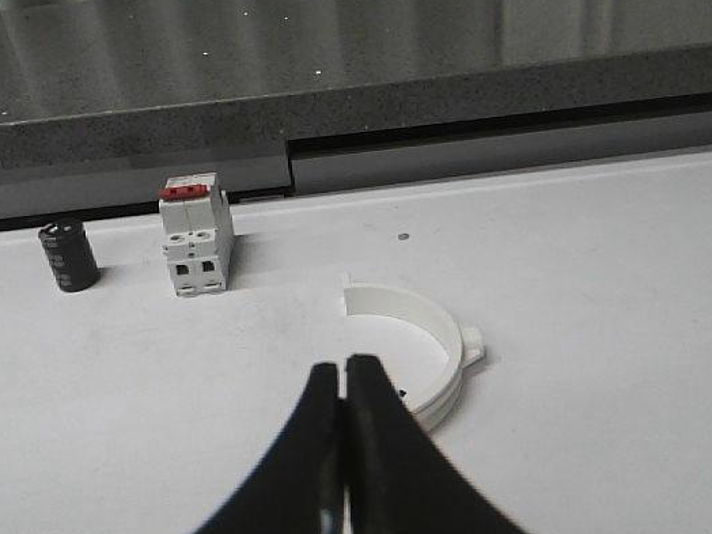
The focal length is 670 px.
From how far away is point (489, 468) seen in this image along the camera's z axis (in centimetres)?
32.2

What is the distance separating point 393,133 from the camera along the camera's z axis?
1.879 feet

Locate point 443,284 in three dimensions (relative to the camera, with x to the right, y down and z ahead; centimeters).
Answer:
(5.9, 1.2, 45.0)

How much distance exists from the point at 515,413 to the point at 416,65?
31.4cm

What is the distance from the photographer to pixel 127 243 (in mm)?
540

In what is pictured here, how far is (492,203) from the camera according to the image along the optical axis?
1.765ft

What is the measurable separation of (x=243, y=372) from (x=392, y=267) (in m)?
0.136

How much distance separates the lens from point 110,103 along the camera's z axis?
0.542 meters

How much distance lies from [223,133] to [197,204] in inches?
4.33

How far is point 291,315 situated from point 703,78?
1.231ft

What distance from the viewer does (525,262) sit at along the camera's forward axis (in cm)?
46.4

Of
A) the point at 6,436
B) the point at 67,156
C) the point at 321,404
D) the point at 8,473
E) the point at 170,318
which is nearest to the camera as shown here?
the point at 321,404

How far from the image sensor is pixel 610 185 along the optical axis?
543mm

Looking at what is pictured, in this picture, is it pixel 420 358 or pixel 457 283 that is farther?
pixel 457 283

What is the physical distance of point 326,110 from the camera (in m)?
0.528

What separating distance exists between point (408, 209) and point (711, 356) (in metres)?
0.245

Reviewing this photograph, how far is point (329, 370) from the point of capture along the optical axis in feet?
0.362

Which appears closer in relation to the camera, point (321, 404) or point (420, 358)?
point (321, 404)

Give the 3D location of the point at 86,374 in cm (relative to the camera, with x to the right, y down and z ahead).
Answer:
(-16.3, 6.5, 40.7)

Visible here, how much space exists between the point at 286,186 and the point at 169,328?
18.9cm

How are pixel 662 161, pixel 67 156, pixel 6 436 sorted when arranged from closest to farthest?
1. pixel 6 436
2. pixel 67 156
3. pixel 662 161

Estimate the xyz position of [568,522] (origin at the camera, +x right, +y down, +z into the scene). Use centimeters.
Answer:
(9.0, 10.8, 29.5)

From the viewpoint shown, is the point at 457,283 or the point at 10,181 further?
the point at 10,181
